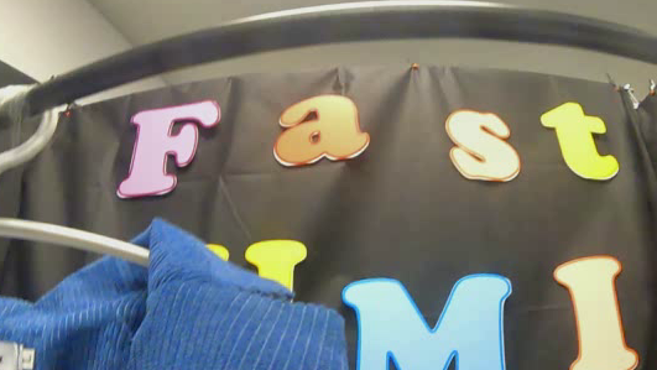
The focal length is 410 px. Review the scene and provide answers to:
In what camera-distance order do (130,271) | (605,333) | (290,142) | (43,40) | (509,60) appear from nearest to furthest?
(130,271) < (605,333) < (290,142) < (43,40) < (509,60)

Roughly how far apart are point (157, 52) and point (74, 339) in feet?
0.488

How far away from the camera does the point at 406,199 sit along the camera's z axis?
84.7 cm

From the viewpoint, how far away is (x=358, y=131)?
96.0cm

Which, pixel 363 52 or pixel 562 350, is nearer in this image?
pixel 562 350

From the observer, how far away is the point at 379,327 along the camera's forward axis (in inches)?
27.61

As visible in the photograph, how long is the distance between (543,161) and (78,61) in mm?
2399

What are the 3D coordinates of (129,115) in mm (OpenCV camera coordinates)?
(-574, -265, 1066)

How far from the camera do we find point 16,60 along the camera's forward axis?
4.780 feet

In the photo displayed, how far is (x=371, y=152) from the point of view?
924 millimetres

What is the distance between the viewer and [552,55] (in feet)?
7.655

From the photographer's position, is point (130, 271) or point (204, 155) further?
point (204, 155)

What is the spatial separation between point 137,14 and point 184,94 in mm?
1739

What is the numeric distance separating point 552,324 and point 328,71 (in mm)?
918

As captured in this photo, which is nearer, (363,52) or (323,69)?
(323,69)

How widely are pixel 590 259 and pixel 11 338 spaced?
948mm

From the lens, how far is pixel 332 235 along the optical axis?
0.808 m

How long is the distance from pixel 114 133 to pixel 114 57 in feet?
3.389

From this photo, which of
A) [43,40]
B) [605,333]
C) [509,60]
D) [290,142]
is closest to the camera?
[605,333]

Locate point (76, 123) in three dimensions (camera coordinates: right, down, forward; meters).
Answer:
(-0.777, -0.275, 1.071)

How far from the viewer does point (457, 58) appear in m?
2.577

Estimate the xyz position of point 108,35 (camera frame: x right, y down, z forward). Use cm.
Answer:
(-142.7, -129.2, 227.4)

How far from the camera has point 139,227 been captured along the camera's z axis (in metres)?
0.849
